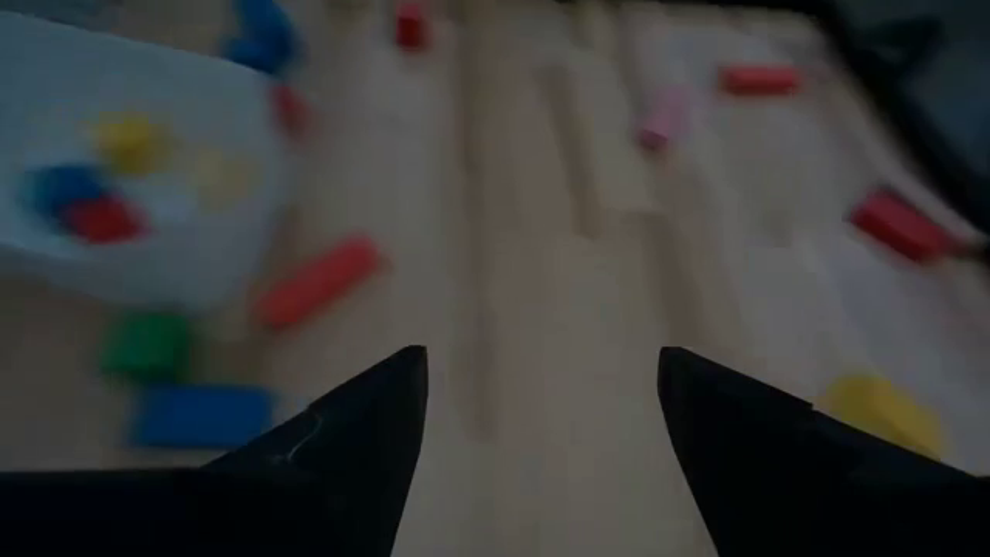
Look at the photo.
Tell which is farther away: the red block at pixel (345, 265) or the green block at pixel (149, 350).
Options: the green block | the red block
the red block
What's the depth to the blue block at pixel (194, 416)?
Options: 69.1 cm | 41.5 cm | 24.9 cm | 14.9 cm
24.9 cm
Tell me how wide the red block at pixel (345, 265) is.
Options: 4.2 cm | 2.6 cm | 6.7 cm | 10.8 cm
2.6 cm
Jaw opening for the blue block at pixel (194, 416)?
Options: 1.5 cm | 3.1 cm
3.1 cm
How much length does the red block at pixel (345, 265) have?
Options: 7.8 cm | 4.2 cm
7.8 cm
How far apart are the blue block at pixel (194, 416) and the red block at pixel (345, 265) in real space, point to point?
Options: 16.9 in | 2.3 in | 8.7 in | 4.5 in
4.5 in
